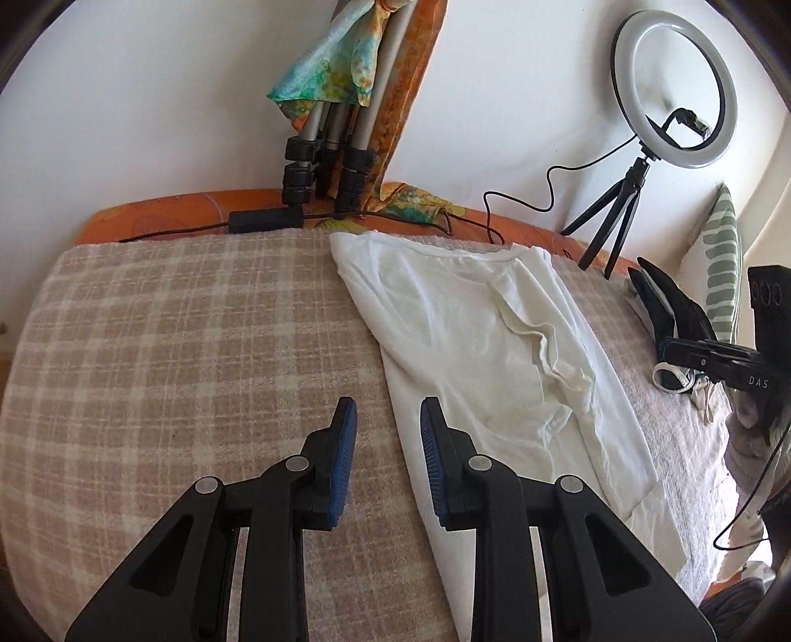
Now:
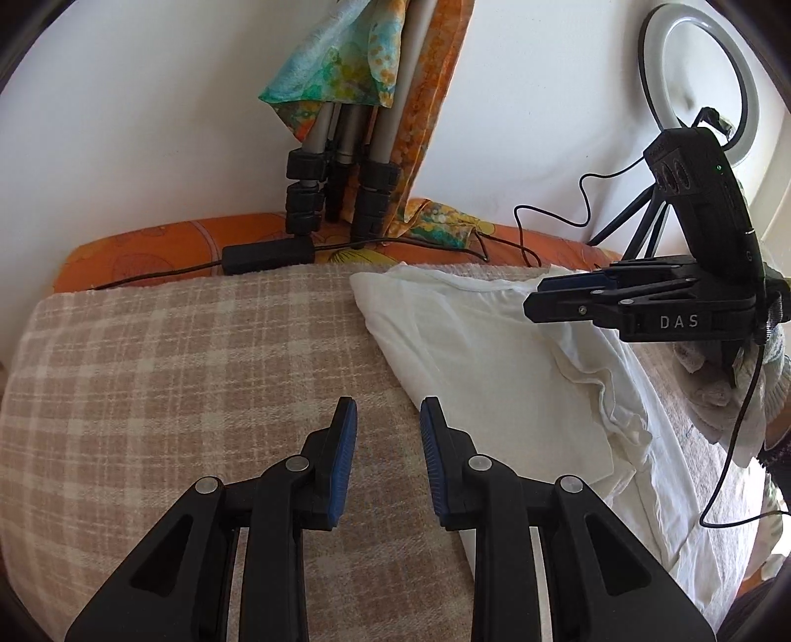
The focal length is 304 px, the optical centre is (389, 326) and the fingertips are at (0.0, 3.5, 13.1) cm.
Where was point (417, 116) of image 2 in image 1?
[393, 112]
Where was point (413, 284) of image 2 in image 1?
[379, 244]
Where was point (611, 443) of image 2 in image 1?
[551, 389]
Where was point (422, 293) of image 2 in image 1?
[386, 251]
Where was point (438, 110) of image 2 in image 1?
[409, 108]
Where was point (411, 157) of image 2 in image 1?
[386, 146]
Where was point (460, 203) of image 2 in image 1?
[434, 188]
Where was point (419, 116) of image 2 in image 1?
[394, 112]
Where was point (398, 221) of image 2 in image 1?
[375, 199]
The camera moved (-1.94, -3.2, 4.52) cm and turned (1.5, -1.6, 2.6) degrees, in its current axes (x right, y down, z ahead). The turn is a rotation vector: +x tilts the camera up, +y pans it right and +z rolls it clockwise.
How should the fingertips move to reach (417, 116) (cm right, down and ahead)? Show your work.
Match in image 1: (393, 112)
Lens distortion: too large to triangulate
Depth by eye ≈ 17.8 cm
Right of the camera ≈ 2.0 cm
Down from the camera ≈ -15.0 cm
Offset = (right, down, depth) - fingertips = (2.0, -15.0, 17.8) - (0.0, 3.5, 13.1) = (2.0, -18.5, 4.7) cm
Would closing now pinch that exact spot? no
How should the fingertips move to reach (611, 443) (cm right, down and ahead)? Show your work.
Match in image 1: (551, 389)
Lens distortion: too large to triangulate
Depth by eye ≈ 15.6 cm
Right of the camera ≈ 15.2 cm
Down from the camera ≈ 8.0 cm
Offset = (right, down, depth) - fingertips = (15.2, 8.0, 15.6) - (0.0, 3.5, 13.1) = (15.2, 4.5, 2.5) cm
Would closing now pinch that exact spot? no
